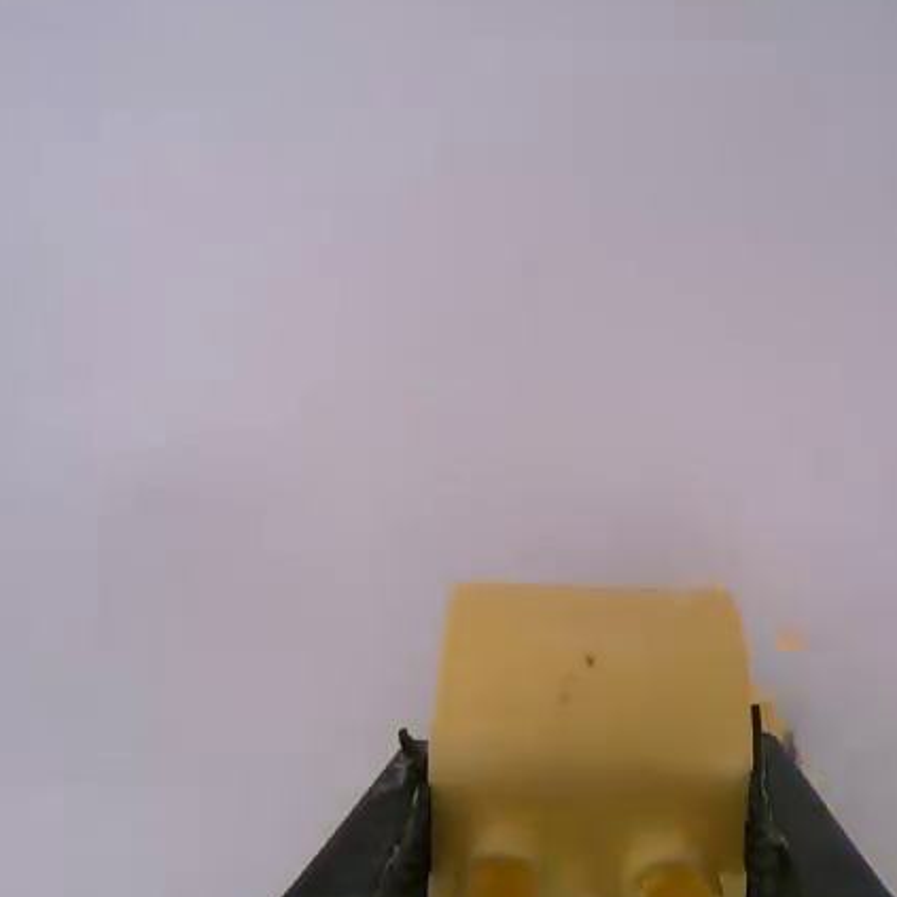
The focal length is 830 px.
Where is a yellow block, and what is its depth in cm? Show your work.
Location: (592, 709)
Edge pixels: (433, 787), (747, 787)
Size in pixels = 747 − 433 = 314 px
Physical size ≈ 3.0 cm
Distance from the camera = focal length × physical size / size in pixels = 830 × 3.0 / 314 = 7.9 cm
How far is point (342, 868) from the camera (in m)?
0.06
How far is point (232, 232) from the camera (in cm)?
22.8
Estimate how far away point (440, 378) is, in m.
0.22
